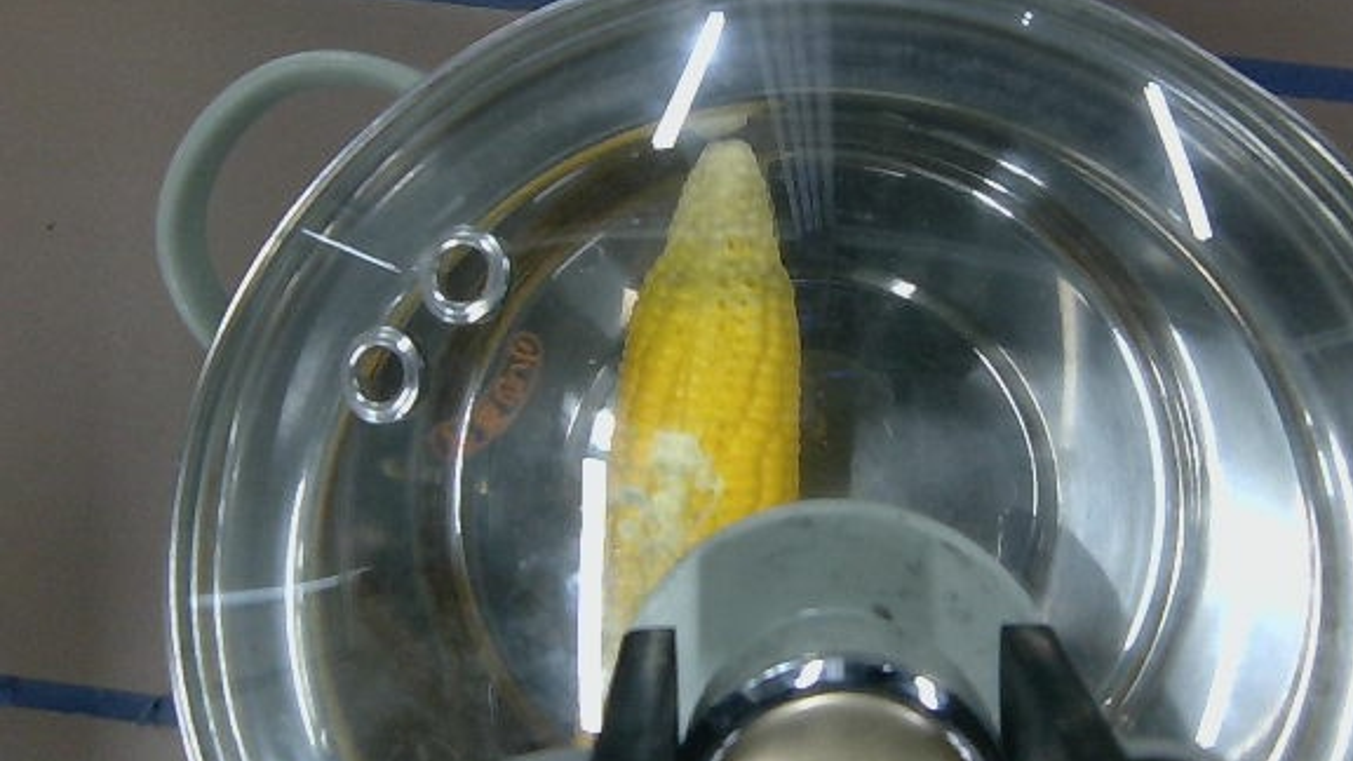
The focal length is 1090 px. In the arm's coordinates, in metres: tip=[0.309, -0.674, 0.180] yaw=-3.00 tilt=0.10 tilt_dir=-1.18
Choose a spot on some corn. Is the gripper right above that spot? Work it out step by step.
Corn: at (708, 400)
Spot straight below the gripper: (836, 686)
Offset right in the image ≈ -0.024 m
Offset up in the image ≈ 0.034 m
Image right, in the arm's axes = (cos(yaw), sin(yaw)) = (cos(-3.00), sin(-3.00)) = (-0.990, -0.141)
Image up, in the arm's axes = (-sin(yaw), cos(yaw)) = (0.141, -0.990)
Move = offset right · image right + offset up · image up = -0.024 · (-0.990, -0.141) + 0.034 · (0.141, -0.990) = (0.029, -0.030) m
Target = tip + move = (0.309, -0.674) + (0.029, -0.030) = (0.338, -0.704) m
Distance to move = √(0.029² + (-0.030)²) = 0.042 m
Lined up (within 0.02 m)? 0.042 ≥ 0.02, so no
